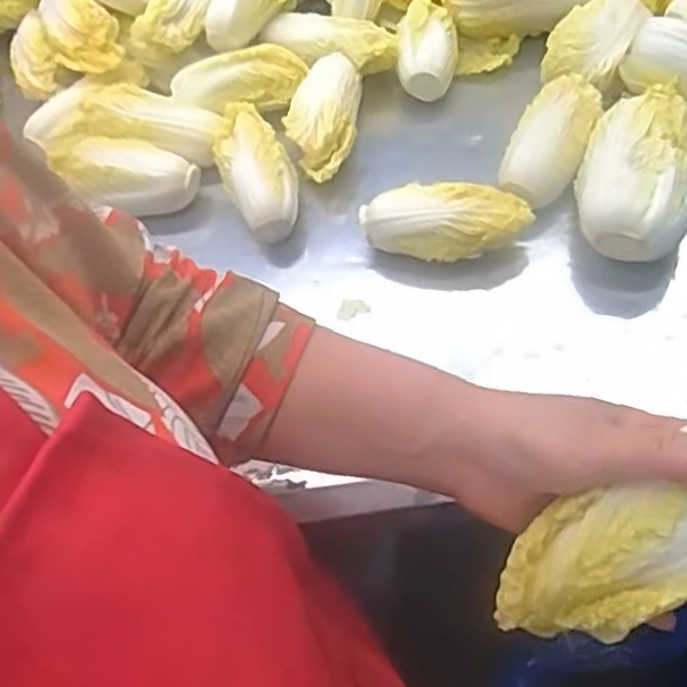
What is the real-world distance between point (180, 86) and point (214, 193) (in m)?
0.09

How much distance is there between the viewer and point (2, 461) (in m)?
0.19

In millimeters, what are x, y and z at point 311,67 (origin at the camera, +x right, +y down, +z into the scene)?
(-25, -236, 644)

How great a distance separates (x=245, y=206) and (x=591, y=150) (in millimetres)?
253

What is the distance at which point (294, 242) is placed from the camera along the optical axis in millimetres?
603

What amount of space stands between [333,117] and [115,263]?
296 millimetres

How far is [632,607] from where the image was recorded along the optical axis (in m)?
0.33

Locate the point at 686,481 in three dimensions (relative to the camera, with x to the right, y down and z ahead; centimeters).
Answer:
(13.9, 5.4, 30.8)

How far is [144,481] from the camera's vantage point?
21.7 cm

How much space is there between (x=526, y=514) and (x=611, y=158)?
0.917ft

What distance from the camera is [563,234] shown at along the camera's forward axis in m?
0.56

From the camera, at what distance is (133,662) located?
0.20 metres

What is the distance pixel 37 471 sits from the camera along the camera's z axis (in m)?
0.19

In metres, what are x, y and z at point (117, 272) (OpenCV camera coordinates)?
(-0.094, -0.033, 0.341)

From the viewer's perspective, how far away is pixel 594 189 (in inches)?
19.88

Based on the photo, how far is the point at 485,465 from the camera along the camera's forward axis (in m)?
0.34
